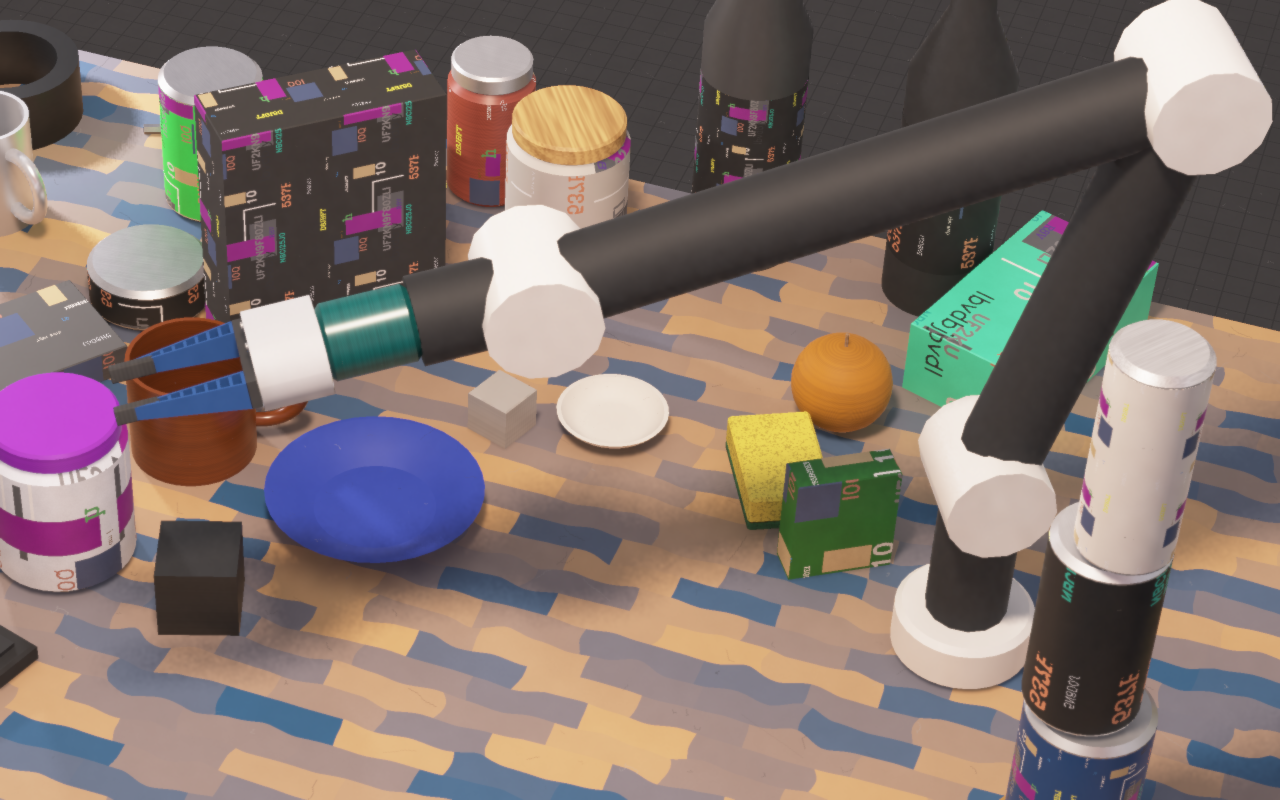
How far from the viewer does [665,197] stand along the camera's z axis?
7.369 ft

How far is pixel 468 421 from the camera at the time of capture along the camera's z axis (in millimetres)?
2028

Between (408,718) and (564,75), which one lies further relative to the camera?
(564,75)

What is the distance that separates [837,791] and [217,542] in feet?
1.35

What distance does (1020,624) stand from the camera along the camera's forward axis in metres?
1.86

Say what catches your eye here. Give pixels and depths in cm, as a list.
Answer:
- block [199, 578]: 183.9 cm
- jar [63, 483]: 183.0 cm

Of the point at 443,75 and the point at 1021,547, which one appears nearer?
the point at 1021,547

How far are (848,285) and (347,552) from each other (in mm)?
462

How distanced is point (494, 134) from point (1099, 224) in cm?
62.5

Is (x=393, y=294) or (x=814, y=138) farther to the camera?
(x=814, y=138)

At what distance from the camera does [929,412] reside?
2.07 meters

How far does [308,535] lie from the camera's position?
1924mm

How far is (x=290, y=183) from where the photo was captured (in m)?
1.96

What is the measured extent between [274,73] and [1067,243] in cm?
233.6

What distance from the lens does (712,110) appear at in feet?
6.91

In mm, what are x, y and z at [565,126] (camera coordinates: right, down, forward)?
(-52, -190, 2096)

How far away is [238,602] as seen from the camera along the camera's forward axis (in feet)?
6.10

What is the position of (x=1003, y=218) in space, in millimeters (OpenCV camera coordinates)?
(450, -225, 3734)
